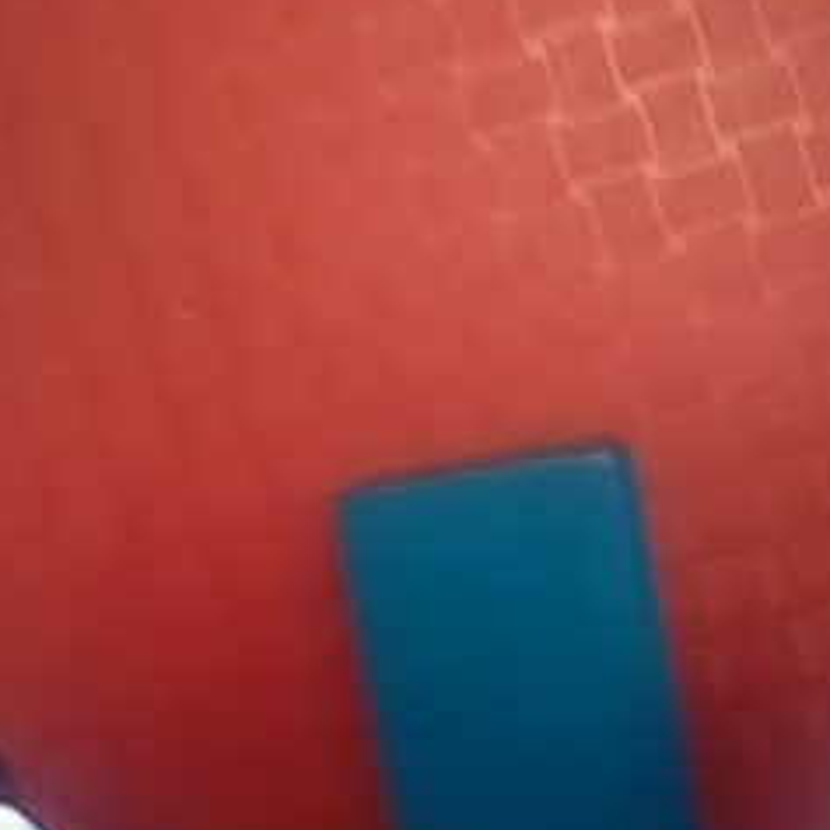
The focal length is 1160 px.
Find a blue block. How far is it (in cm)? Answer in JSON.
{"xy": [502, 576], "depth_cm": 11.0}
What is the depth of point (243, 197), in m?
0.128
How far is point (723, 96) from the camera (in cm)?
12.5
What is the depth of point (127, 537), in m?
0.129
